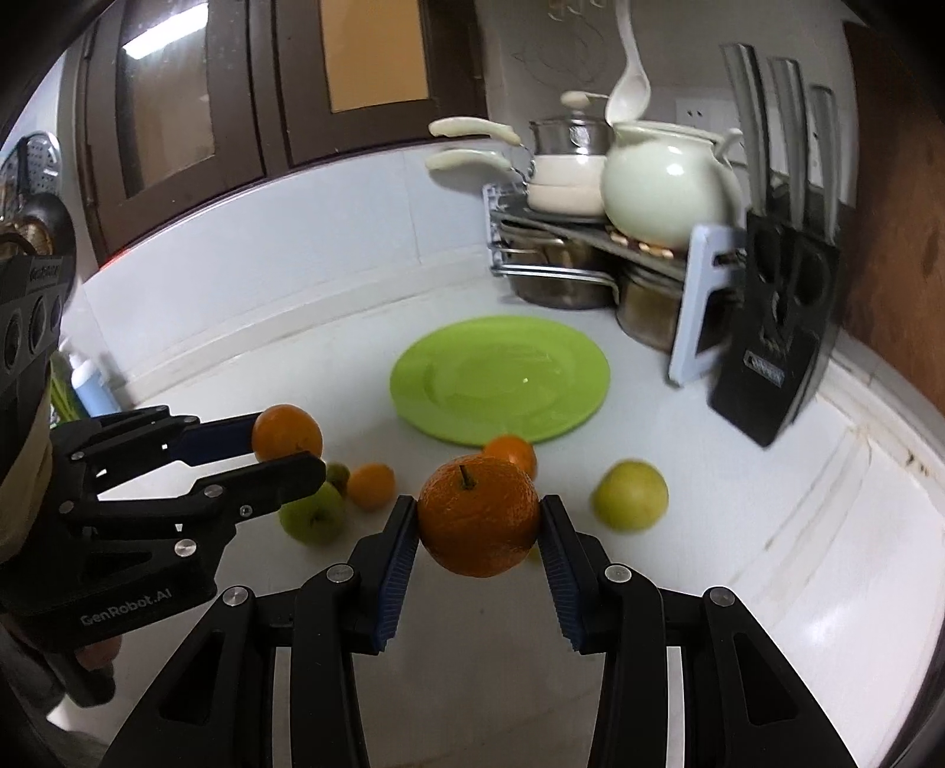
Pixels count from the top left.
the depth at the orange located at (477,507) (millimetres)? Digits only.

101

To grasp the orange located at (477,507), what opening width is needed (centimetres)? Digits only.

3.7

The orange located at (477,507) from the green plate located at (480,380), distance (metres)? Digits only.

0.280

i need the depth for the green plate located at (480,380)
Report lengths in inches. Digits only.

14.8

